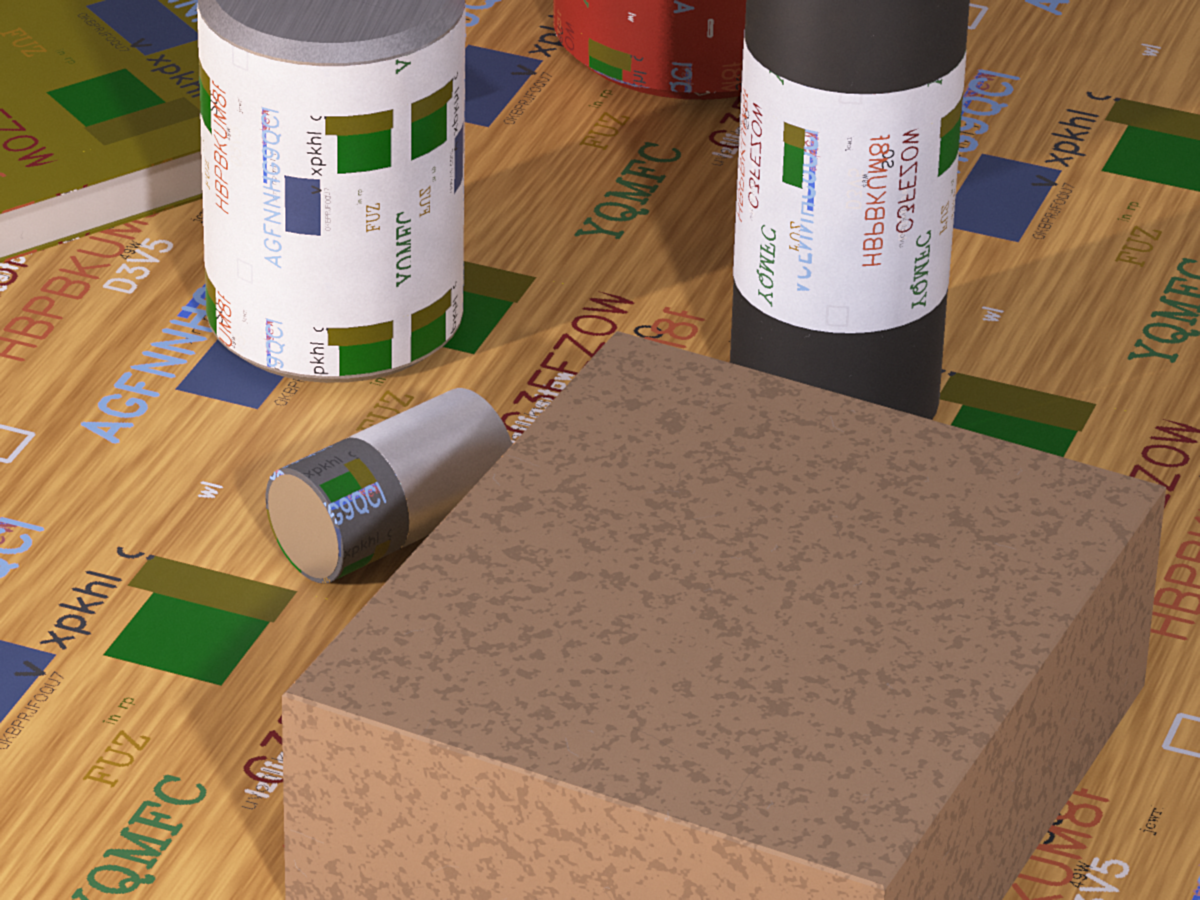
Question: Report the depth value at the battery at [383, 484]. Tell me briefly.
Answer: Depth: 1.25 m.

Question: The surface at [881, 203] — depth? Tell me briefly.
Answer: 1.27 m.

Question: What is the direct line distance between the can at [333, 181] and the battery at [383, 484]? Tell me briefly.
Answer: Just about 0.10 m.

Question: Tell me how far it is between the box at [725, 657] and the surface at [3, 360]. Tell me briefly.
Answer: 0.30 m

Question: Find the distance between the box at [725, 657] and the camera. Tell me briefly.
Answer: The camera is 1.13 m from the box at [725, 657].

Question: I'd like to know which is nearer the camera: the surface at [589, 878] or the surface at [3, 360]. Tell me briefly.
Answer: The surface at [589, 878] is closest.

Question: Camera distance of the can at [333, 181]? Tell me briefly.
Answer: 1.30 m from the camera.

Question: How much is the distance from the surface at [589, 878] to the surface at [881, 203]? Tell me briefly.
Answer: My estimate is 0.25 m.

